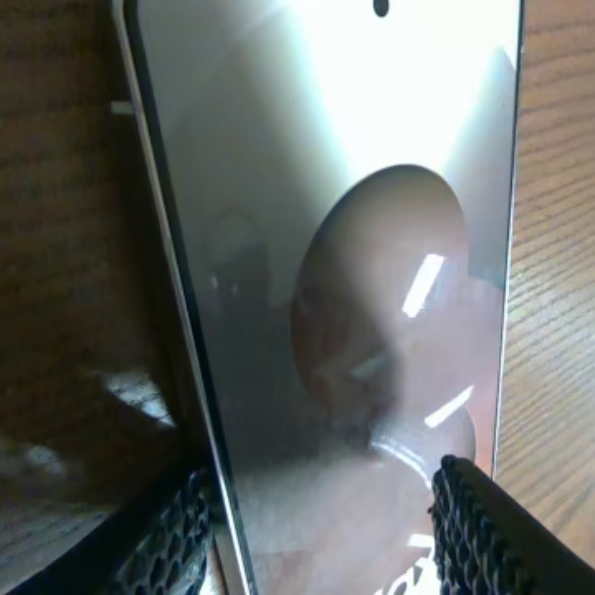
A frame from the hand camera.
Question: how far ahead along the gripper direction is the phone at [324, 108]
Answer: About 16 mm, forward only.

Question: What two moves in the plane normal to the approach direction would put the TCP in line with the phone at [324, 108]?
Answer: Shift 1 mm to the right and 62 mm up.

